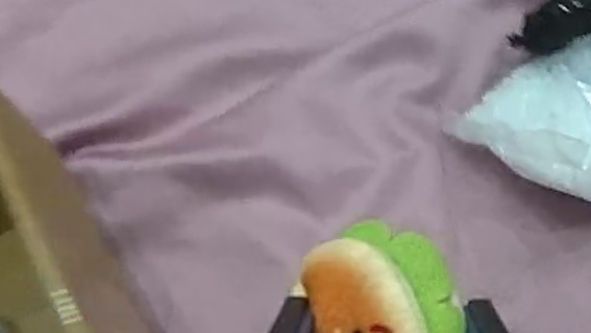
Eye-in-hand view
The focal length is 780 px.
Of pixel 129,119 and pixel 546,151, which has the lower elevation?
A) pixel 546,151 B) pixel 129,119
B

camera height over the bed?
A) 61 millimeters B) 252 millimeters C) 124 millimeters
B

